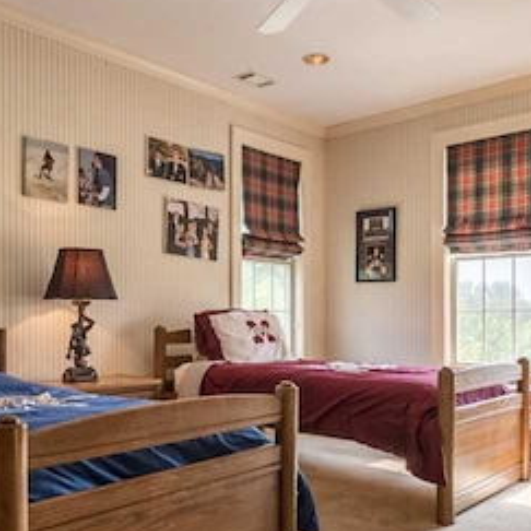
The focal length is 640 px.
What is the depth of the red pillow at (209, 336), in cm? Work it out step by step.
Edge pixels: (210, 309), (210, 360)
Physical size ≈ 36.8 cm
Size in pixels = 360 − 309 = 51 px
Depth = focal length × physical size ÷ size in pixels = 640 × 36.8 ÷ 51 = 461.8 cm
